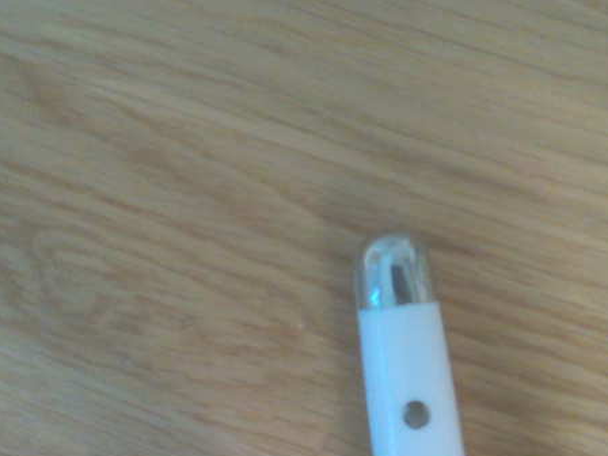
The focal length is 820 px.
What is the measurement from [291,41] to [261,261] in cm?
4.3

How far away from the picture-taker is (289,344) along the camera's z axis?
0.510 ft

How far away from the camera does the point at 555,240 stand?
0.157 meters

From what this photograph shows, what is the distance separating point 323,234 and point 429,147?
2.6 cm

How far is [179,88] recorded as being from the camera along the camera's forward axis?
158mm

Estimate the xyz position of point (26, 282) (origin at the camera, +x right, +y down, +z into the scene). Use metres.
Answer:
(-0.053, 0.010, 0.155)

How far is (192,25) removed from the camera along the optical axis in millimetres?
159

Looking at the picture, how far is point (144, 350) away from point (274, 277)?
0.028 meters

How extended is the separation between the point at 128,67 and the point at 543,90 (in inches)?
3.12

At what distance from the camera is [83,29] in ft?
0.521

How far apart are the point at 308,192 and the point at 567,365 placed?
0.058m

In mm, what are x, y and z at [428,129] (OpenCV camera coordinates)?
(24, -19, 158)

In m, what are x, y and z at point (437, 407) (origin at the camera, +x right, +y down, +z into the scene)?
(0.023, 0.031, 0.142)

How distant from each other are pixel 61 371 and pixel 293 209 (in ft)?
0.176

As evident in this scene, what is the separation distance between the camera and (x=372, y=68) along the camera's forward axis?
0.521 feet

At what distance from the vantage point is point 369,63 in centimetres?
15.9

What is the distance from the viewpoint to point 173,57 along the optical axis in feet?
0.520

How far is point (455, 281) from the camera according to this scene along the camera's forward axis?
6.16 inches
